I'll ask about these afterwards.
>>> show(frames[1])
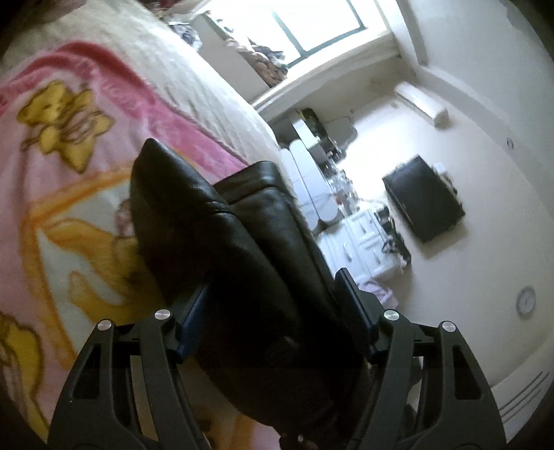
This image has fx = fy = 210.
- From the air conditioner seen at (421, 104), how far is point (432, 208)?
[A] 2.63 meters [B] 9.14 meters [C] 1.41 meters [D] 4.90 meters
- [C]
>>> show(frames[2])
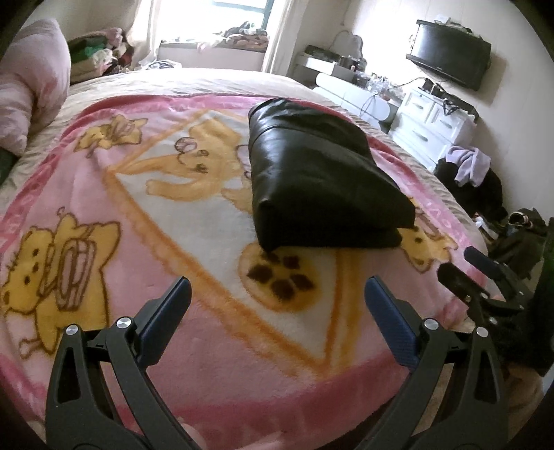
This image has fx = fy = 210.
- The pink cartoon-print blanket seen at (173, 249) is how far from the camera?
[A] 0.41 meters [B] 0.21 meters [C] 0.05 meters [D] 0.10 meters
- [B]
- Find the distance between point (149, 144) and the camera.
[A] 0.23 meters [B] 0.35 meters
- [B]
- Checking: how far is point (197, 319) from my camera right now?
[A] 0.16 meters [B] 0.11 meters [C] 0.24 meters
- [A]
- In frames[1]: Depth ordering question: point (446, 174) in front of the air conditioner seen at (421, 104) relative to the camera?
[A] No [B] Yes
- [B]
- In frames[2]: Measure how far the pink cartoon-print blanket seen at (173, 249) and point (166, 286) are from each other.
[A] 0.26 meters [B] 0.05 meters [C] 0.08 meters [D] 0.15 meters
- [B]
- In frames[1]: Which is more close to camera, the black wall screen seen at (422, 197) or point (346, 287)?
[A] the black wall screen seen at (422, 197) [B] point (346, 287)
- [B]
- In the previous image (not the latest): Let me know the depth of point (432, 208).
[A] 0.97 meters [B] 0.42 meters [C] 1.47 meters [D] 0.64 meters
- [C]
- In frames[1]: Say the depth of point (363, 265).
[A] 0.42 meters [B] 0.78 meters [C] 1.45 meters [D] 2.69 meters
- [C]
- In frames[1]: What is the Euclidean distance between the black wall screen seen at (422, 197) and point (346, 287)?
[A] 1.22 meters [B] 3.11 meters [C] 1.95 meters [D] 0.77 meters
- [C]
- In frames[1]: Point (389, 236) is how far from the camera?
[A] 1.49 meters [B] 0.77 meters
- [A]
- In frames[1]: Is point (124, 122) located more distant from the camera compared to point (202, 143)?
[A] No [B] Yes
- [A]
